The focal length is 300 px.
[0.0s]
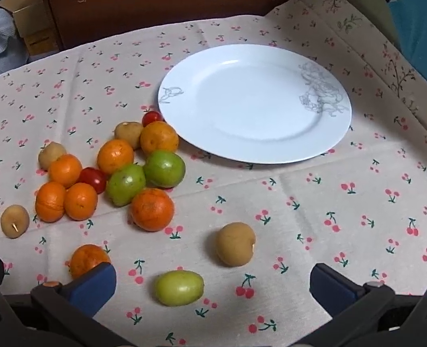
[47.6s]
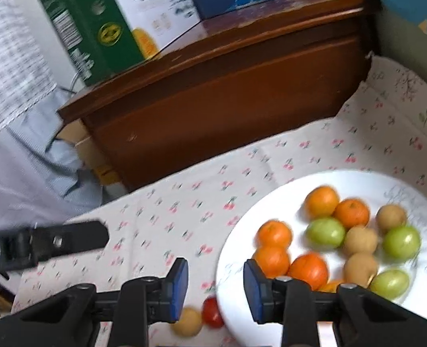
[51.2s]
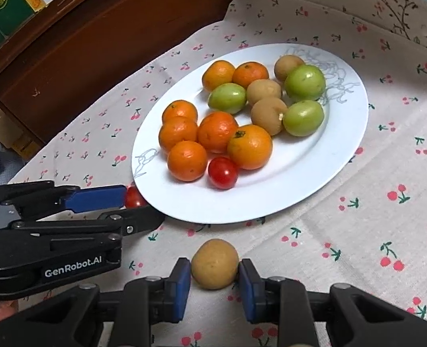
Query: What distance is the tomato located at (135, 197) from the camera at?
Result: 23.1 centimetres.
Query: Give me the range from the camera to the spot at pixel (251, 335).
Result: 14.5 centimetres.
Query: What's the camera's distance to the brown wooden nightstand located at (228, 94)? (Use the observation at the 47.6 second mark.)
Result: 40.4 centimetres.
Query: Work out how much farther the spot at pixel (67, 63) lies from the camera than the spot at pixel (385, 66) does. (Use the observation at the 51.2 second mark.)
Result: 17.0 centimetres.
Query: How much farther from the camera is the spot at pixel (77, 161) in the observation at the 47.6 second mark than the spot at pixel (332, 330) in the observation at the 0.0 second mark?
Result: 58.3 centimetres.
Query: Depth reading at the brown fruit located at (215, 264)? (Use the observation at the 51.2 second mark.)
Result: 14.3 centimetres.
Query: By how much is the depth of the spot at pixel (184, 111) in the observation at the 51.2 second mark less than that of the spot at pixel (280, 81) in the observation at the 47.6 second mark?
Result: 13.1 centimetres.
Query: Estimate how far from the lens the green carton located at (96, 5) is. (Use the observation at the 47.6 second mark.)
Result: 32.5 centimetres.
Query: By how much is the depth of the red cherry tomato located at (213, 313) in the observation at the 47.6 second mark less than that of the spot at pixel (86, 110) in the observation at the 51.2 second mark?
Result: 18.2 centimetres.
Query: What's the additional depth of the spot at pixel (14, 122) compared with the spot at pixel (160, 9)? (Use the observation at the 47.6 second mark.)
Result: 12.0 centimetres.
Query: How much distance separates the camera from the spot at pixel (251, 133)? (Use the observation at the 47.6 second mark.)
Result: 43.9 centimetres.
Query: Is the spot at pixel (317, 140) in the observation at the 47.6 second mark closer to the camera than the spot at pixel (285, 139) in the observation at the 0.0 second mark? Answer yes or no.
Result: No.
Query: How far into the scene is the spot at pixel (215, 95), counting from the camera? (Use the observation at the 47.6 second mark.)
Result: 40.7 centimetres.
